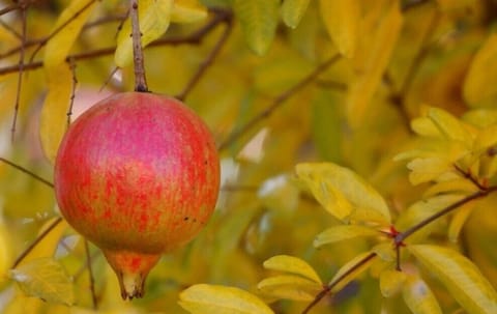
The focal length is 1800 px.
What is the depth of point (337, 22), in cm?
101.0
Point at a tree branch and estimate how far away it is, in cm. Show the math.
Location: (279, 102)
Edges: (218, 149), (339, 55)
Size in the image = √((339 − 218)² + (149 − 55)²) = 153 px
Physical size ≈ 9.8 cm
Depth = focal length × physical size ÷ size in the image = 1800 × 9.8 ÷ 153 = 115.3 cm
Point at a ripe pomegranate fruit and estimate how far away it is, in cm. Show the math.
Location: (138, 179)
Edges: (127, 297), (144, 92)
Size in the image = √((144 − 127)² + (297 − 92)²) = 206 px
Physical size ≈ 9.2 cm
Depth = focal length × physical size ÷ size in the image = 1800 × 9.2 ÷ 206 = 80.4 cm
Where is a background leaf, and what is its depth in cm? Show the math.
Location: (45, 281)
Edges: (11, 269), (74, 294)
Size in the image = √((74 − 11)² + (294 − 269)²) = 68 px
Physical size ≈ 3.3 cm
Depth = focal length × physical size ÷ size in the image = 1800 × 3.3 ÷ 68 = 87.4 cm
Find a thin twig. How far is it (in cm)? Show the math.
Location: (20, 73)
Edges: (12, 142), (25, 7)
Size in the image = √((25 − 12)² + (142 − 7)²) = 136 px
Physical size ≈ 7.2 cm
Depth = focal length × physical size ÷ size in the image = 1800 × 7.2 ÷ 136 = 95.3 cm
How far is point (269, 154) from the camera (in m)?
1.307
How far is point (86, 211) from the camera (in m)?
0.798
